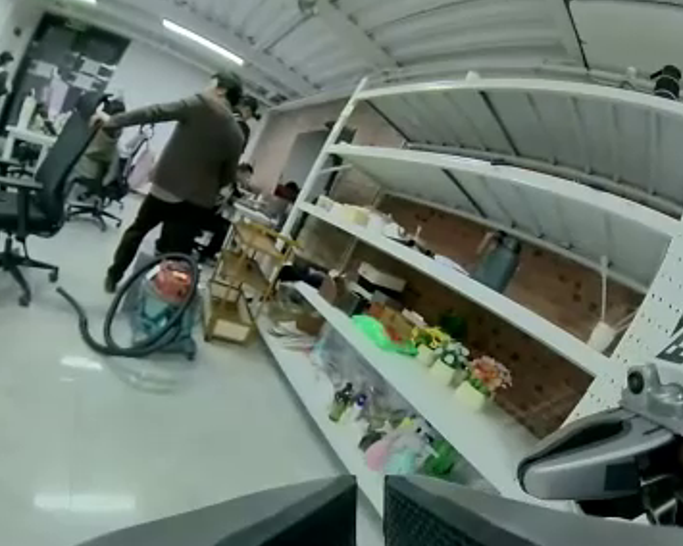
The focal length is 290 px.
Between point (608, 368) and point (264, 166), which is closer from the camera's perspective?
point (608, 368)

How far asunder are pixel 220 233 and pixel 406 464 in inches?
119.87

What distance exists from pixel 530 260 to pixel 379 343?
955mm

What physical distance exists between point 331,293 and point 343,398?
1.778ft

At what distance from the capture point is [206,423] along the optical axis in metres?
1.12

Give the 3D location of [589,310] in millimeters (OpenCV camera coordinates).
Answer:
(1174, 127, 1105)

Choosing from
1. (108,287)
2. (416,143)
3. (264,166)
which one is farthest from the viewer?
(264,166)

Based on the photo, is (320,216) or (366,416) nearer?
(366,416)

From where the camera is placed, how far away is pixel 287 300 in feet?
6.71

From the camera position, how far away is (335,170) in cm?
216.8

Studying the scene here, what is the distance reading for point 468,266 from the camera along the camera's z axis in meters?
1.68

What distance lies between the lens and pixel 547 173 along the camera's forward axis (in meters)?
1.43

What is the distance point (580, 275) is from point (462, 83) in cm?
109.5

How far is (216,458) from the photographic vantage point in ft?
3.16

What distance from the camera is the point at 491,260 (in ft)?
3.27

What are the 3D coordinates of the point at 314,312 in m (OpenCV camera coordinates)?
(-0.193, 0.275, 2.053)

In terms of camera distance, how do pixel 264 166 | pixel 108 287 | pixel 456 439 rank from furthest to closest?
1. pixel 264 166
2. pixel 108 287
3. pixel 456 439

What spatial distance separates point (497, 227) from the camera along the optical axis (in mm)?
1560

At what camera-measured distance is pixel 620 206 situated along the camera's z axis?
2.055 ft

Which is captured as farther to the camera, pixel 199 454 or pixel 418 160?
pixel 418 160

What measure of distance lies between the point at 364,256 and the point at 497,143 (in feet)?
4.17

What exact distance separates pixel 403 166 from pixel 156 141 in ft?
14.67

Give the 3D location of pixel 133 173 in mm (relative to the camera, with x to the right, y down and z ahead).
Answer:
(-2257, -1160, 2912)
